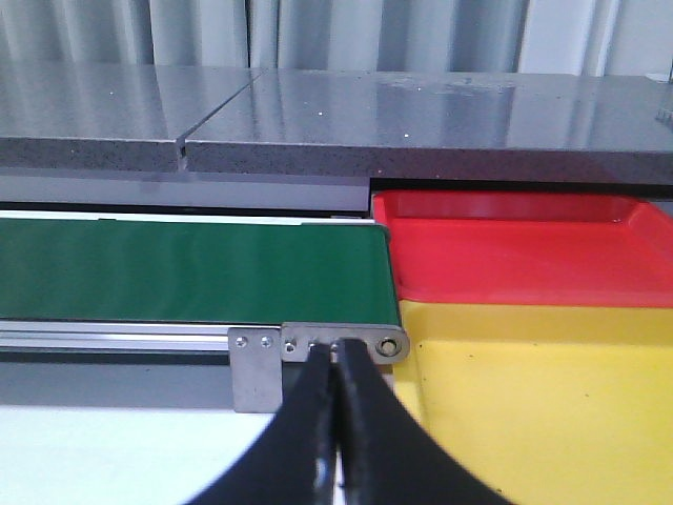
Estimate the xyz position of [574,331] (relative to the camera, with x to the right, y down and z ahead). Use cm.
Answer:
(19.2, 7.3, 41.4)

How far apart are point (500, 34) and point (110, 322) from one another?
112.0cm

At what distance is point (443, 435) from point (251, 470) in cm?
29.1

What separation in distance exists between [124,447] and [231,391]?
0.076m

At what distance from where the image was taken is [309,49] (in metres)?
1.208

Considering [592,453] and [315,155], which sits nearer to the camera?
[592,453]

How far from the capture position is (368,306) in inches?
13.55

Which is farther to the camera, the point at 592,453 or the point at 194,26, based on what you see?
the point at 194,26

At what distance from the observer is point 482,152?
590 mm

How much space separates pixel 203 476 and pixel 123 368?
12.3 centimetres

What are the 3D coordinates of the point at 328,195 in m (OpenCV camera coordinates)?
(-0.006, -0.056, 0.641)

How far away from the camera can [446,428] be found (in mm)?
337

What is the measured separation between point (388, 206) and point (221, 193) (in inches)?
8.20

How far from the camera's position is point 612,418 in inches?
13.61

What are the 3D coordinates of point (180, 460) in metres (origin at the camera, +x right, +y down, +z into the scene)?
(-0.093, 0.134, 0.317)

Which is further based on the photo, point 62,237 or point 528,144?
point 528,144

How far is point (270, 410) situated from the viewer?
0.351m

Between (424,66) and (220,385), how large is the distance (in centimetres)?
104.5

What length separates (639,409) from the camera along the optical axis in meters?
0.353

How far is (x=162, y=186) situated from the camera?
0.644 m

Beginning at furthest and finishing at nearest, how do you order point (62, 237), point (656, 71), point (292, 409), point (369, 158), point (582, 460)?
point (656, 71), point (369, 158), point (62, 237), point (582, 460), point (292, 409)

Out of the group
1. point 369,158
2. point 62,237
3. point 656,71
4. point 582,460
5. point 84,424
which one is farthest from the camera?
point 656,71

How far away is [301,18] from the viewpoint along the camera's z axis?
116.9 cm
